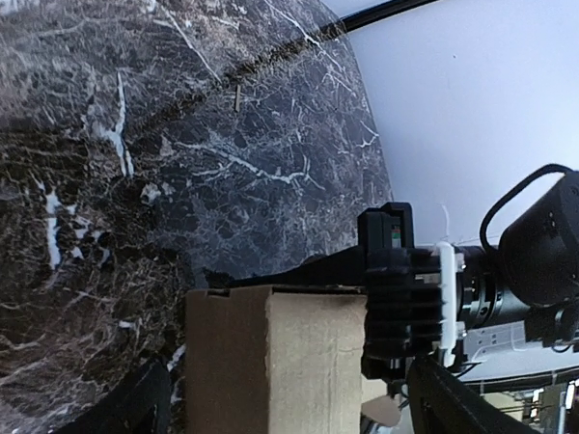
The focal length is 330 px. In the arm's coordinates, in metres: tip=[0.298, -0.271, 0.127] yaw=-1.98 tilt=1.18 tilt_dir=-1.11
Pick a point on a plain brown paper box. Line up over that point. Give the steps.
Plain brown paper box: pixel (275, 352)
Going straight down, the gripper lands at: (110, 347)
Gap right in the picture ≈ 0.021 m
Gap up in the picture ≈ 0.006 m
Picture right, in the arm's axes = (cos(yaw), sin(yaw)) = (cos(-1.98), sin(-1.98)) = (-0.398, -0.917)
Picture up, in the arm's axes = (-sin(yaw), cos(yaw)) = (0.917, -0.398)
Move = gap right × picture right + gap up × picture up = 0.021 × (-0.398, -0.917) + 0.006 × (0.917, -0.398) = (-0.003, -0.022) m
Goal = tip + move = (0.298, -0.271) + (-0.003, -0.022) = (0.295, -0.293) m
Distance to move = √((-0.003)² + (-0.022)²) = 0.022 m
Lined up before the move (within 0.02 m)? 0.022 ≥ 0.02, so no
